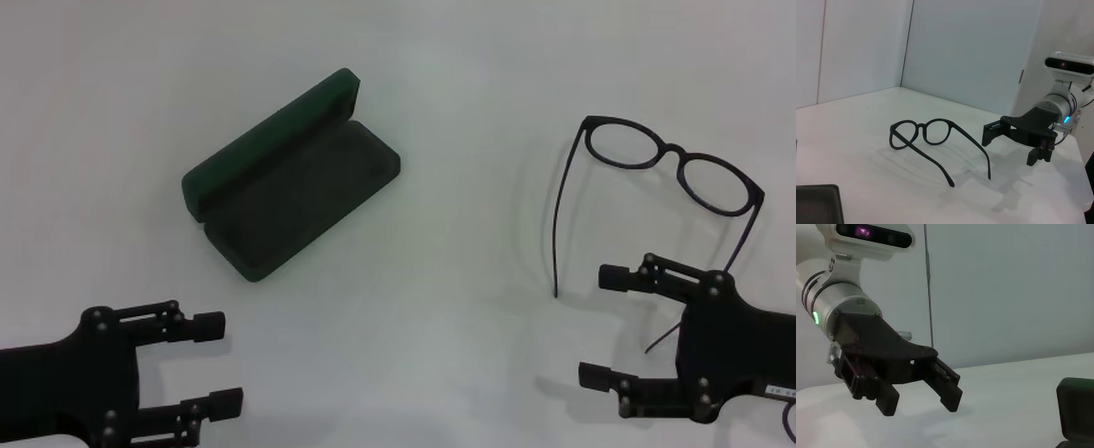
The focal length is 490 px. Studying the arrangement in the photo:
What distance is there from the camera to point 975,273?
2.948 ft

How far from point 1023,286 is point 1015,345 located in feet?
0.39

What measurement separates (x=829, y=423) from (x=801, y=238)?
0.831 feet

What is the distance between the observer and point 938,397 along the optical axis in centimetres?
76.3

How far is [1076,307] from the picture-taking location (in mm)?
970

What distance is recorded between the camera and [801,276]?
0.55 meters

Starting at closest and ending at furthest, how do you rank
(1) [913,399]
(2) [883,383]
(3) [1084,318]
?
(2) [883,383], (1) [913,399], (3) [1084,318]

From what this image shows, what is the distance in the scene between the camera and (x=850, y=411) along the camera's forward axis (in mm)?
721

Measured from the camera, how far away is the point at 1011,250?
2.977 ft

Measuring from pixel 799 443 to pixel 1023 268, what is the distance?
1.682ft

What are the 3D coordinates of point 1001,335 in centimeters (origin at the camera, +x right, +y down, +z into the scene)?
(10.8, 0.0, 93.9)

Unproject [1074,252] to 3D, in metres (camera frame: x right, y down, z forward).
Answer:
(0.256, -0.165, 0.943)

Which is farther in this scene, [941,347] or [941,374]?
[941,347]

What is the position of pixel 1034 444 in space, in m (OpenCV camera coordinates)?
(0.105, 0.127, 0.569)

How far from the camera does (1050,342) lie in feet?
3.19

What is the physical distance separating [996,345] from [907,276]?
0.22 meters

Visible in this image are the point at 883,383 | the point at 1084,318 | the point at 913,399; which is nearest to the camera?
the point at 883,383

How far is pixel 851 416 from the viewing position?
70.1cm

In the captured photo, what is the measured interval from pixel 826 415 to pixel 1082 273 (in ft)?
1.82

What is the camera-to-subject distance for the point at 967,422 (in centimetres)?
65.2

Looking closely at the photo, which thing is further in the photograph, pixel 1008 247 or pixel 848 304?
pixel 1008 247

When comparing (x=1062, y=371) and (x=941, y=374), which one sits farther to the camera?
(x=1062, y=371)

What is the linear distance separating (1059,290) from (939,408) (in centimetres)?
38.8
